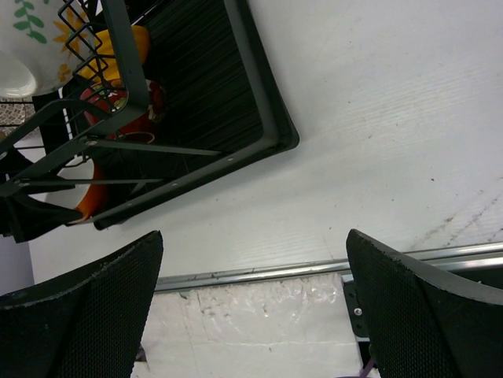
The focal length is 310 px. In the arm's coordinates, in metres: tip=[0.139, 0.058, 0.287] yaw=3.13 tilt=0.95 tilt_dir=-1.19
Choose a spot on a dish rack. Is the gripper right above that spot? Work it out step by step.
Dish rack: pixel (228, 121)
Going straight down, the gripper lands at: (359, 203)
Gap right in the picture ≈ -0.177 m
Gap up in the picture ≈ 0.114 m
Picture right, in the arm's axes = (cos(yaw), sin(yaw)) = (cos(3.13), sin(3.13)) = (-1.000, 0.012)
Picture up, in the arm's axes = (-sin(yaw), cos(yaw)) = (-0.012, -1.000)
Move = gap right × picture right + gap up × picture up = -0.177 × (-1.000, 0.012) + 0.114 × (-0.012, -1.000) = (0.176, -0.116) m
New position = tip + move = (0.139, 0.058) + (0.176, -0.116) = (0.315, -0.058) m
Length of the move = √(0.176² + (-0.116)²) = 0.211 m
Lined up (within 0.02 m)? 0.211 ≥ 0.02, so no
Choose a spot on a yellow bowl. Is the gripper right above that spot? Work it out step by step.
Yellow bowl: pixel (142, 37)
Going straight down, the gripper lands at: (359, 203)
Gap right in the picture ≈ -0.288 m
Gap up in the picture ≈ 0.236 m
Picture right, in the arm's axes = (cos(yaw), sin(yaw)) = (cos(3.13), sin(3.13)) = (-1.000, 0.012)
Picture up, in the arm's axes = (-sin(yaw), cos(yaw)) = (-0.012, -1.000)
Move = gap right × picture right + gap up × picture up = -0.288 × (-1.000, 0.012) + 0.236 × (-0.012, -1.000) = (0.285, -0.239) m
New position = tip + move = (0.139, 0.058) + (0.285, -0.239) = (0.424, -0.181) m
Length of the move = √(0.285² + (-0.239)²) = 0.372 m
Lined up (within 0.02 m)? 0.372 ≥ 0.02, so no
